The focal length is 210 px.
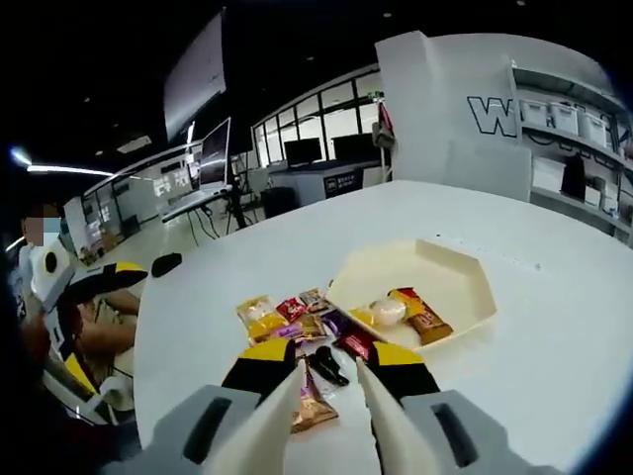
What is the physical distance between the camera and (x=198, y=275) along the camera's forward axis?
381 mm

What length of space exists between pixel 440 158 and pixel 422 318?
2497mm

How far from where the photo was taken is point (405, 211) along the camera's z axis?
22.23 inches

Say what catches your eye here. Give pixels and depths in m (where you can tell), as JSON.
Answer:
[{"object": "brown-wrapped bar", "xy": [427, 319], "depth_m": 0.191}, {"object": "white table", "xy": [554, 376]}, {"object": "cream container", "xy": [465, 272], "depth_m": 0.256}, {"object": "bronze-wrapped snack", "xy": [315, 408], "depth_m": 0.130}]

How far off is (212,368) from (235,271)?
0.731 ft

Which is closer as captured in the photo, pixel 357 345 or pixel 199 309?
pixel 357 345

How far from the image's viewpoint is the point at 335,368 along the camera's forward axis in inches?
6.77

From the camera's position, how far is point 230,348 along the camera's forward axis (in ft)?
0.690

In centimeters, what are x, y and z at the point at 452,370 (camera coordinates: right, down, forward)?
(11.9, 11.7, 14.9)

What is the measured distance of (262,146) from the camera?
5.309 metres

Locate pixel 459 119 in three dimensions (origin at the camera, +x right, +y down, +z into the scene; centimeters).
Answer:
(149.6, -147.9, 168.4)

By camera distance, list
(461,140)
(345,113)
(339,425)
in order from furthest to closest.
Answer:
1. (345,113)
2. (461,140)
3. (339,425)

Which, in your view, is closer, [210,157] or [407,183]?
[210,157]

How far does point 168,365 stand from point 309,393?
0.639ft

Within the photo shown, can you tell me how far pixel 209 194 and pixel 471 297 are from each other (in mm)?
724

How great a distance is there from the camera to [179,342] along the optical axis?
215 mm

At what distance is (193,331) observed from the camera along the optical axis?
236 mm

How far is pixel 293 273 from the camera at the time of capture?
34.9 centimetres
